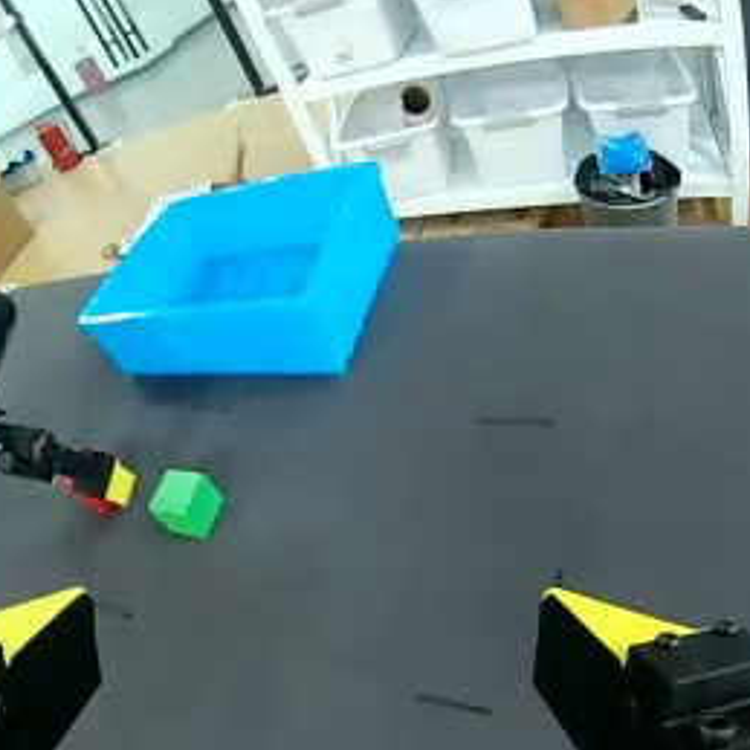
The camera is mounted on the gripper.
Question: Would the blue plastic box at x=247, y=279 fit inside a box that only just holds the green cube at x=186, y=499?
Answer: no

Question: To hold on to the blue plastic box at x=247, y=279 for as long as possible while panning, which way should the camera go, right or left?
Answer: left

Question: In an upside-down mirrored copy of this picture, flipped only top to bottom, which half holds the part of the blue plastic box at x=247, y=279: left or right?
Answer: left

